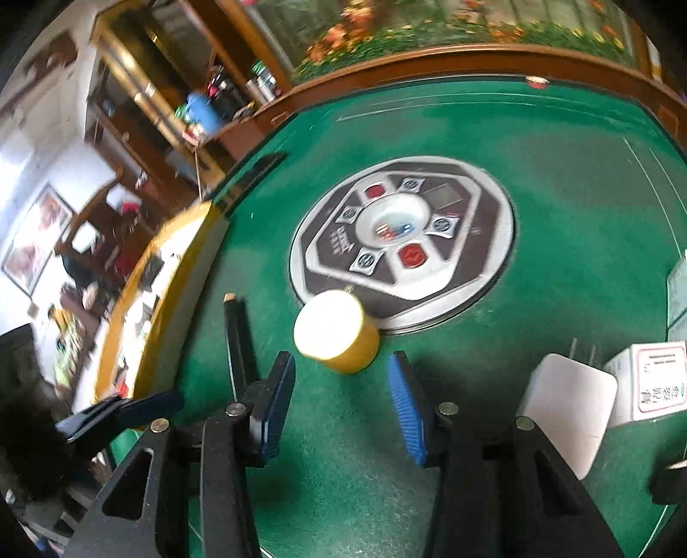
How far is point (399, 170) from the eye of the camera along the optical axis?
0.797 feet

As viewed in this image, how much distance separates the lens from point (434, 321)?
148mm

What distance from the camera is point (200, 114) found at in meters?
1.305

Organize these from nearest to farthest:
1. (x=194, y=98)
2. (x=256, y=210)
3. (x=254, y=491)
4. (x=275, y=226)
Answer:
1. (x=254, y=491)
2. (x=275, y=226)
3. (x=256, y=210)
4. (x=194, y=98)

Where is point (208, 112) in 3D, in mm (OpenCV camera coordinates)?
(-887, -1168, 1297)

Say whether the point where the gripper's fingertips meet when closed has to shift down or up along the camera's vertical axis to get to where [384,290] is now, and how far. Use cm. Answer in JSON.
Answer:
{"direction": "up", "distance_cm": 3.5}

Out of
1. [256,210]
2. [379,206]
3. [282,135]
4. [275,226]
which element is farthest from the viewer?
[282,135]

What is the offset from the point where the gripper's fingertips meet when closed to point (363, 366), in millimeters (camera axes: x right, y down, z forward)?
(12, 9, 19)

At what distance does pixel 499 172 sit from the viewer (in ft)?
0.612

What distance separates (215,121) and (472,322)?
1.903m

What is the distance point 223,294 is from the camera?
0.256 metres

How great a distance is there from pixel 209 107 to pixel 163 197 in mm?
2272

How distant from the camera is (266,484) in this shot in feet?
0.425

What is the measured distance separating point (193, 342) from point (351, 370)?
0.597 feet

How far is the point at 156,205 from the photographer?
10.312 feet

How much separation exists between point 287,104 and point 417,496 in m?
1.608

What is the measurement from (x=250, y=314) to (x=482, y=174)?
0.239 meters

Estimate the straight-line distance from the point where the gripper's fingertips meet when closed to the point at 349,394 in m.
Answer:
0.030

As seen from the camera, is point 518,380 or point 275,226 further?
point 275,226

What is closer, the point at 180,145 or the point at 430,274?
the point at 430,274

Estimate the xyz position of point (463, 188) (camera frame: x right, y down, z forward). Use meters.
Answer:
(0.102, -0.084, 0.194)

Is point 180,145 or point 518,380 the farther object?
point 180,145

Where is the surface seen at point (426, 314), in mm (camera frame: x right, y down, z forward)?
(51, 15, 152)

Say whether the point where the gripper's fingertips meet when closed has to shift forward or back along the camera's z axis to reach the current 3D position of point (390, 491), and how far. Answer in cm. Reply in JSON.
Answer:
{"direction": "back", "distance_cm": 2.5}

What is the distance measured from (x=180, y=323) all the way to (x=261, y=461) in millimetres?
227

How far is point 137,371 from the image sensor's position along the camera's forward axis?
174mm

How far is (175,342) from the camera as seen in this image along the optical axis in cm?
22.6
